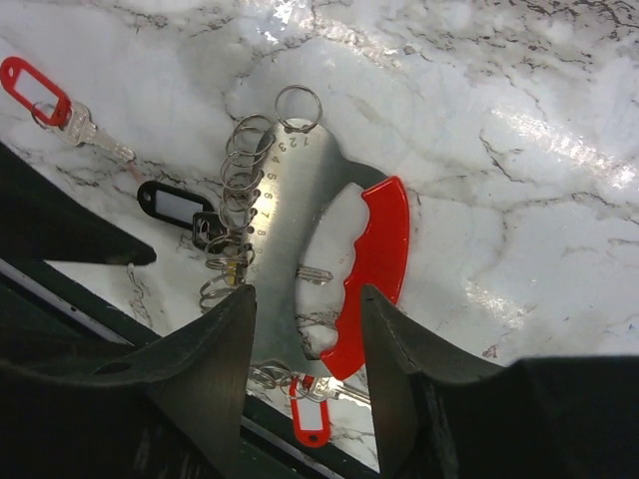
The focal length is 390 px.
Gripper shoves the red-tagged key at (23, 82) sideways, camera view: which way does it go, right or left?
Left.
In a horizontally mirrored copy of this shot, the red tag at (312, 424) sits on which side of the red-tagged key at (23, 82), left or right?
Left.
